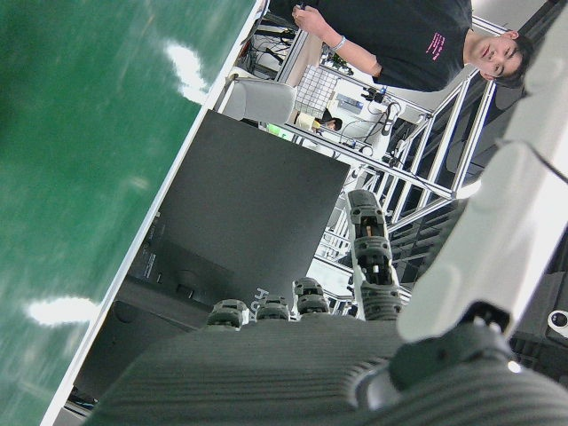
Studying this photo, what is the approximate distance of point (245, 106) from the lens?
2.24 metres

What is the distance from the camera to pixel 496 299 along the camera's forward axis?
68mm

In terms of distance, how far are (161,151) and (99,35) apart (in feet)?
0.38

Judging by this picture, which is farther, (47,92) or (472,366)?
(47,92)

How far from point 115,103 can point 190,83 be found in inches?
3.54

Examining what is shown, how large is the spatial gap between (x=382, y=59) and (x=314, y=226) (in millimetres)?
1244

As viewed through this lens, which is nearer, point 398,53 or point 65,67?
point 65,67

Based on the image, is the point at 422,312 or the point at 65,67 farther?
the point at 65,67

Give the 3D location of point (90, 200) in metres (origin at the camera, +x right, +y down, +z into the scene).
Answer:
(-0.079, -0.006, 0.167)

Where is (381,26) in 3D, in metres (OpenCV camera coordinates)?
(0.368, -0.729, 1.578)

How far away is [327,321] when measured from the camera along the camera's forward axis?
10.4 centimetres

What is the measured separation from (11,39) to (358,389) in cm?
10.2

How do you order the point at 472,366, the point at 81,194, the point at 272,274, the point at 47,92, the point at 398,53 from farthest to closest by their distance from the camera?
the point at 398,53
the point at 272,274
the point at 81,194
the point at 47,92
the point at 472,366

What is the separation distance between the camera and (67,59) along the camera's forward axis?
0.364ft

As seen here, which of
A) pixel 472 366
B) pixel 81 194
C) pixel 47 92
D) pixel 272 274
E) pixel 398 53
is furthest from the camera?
pixel 398 53

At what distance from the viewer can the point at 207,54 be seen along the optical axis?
9.44 inches

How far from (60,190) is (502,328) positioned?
0.14 m

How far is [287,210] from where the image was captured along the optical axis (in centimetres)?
59.8

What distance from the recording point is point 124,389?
0.266 feet

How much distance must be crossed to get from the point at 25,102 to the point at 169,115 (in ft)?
0.40

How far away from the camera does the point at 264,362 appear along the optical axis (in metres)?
0.08

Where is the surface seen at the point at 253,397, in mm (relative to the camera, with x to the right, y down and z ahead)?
(-6, 33, 75)

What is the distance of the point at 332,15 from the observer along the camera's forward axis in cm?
159.9
